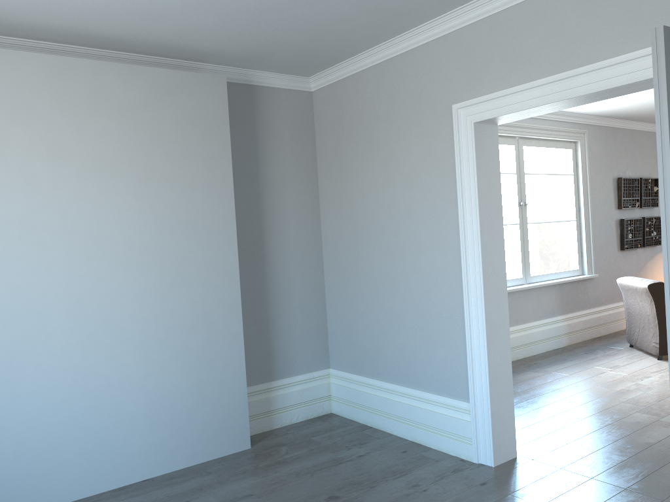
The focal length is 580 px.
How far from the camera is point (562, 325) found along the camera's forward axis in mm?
6752

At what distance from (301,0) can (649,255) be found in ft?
22.6

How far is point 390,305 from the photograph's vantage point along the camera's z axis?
4171 mm

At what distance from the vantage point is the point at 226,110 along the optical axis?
402 centimetres

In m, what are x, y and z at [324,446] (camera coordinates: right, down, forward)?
(-0.07, 1.38, 4.02)

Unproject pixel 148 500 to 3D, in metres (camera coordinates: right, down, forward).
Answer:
(-1.07, 1.45, 3.33)

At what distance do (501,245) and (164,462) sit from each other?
8.31ft

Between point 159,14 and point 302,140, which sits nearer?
point 159,14

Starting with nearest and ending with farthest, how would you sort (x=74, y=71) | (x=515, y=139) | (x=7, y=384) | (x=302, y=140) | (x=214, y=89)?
(x=7, y=384) → (x=74, y=71) → (x=214, y=89) → (x=302, y=140) → (x=515, y=139)

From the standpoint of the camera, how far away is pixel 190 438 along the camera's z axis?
3.80 m

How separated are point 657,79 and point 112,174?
2.93 meters

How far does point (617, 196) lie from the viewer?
300 inches

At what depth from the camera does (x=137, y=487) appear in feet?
11.6

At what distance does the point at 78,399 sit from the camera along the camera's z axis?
3411 millimetres

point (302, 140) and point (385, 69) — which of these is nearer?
point (385, 69)

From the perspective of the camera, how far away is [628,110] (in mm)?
6951

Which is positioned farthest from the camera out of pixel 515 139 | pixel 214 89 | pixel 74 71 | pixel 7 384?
pixel 515 139

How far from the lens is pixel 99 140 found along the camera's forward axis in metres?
3.51

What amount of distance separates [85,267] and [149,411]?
988 millimetres

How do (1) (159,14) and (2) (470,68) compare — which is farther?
(2) (470,68)

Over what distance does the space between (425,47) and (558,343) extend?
429 cm

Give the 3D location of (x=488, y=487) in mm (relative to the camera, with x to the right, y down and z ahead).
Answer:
(849, 1333, 3210)

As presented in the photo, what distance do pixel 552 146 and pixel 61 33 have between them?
5.41 m
